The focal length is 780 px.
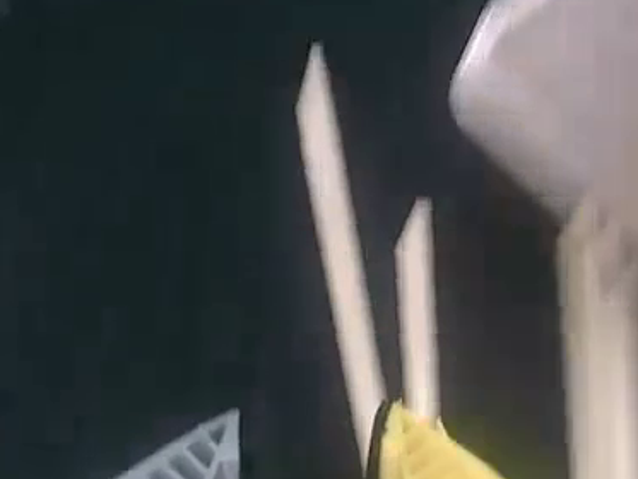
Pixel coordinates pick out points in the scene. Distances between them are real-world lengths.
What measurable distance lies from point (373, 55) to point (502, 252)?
73mm

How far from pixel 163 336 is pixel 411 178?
3.56 inches

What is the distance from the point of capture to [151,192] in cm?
23.3

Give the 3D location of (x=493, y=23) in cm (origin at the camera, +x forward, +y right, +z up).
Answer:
(23.8, 5.2, 6.4)

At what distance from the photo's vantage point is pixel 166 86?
0.760 feet

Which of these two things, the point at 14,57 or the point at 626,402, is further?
the point at 626,402

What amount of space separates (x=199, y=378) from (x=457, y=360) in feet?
0.271

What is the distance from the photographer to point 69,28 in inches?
8.96

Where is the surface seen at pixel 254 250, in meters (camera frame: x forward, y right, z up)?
(0.238, -0.020, -0.003)

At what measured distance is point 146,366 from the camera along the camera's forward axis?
0.236m

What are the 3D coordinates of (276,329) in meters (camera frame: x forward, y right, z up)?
(0.241, -0.013, -0.028)

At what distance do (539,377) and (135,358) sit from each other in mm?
130

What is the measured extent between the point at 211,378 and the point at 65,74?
99mm

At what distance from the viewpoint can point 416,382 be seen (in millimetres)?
248

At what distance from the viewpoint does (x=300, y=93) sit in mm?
237

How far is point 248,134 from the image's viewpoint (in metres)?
0.235

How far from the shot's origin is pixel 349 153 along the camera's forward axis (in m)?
0.240

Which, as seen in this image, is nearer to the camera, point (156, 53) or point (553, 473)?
point (156, 53)

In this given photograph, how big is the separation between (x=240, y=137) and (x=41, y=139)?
0.186 feet

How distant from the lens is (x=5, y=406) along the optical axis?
232mm
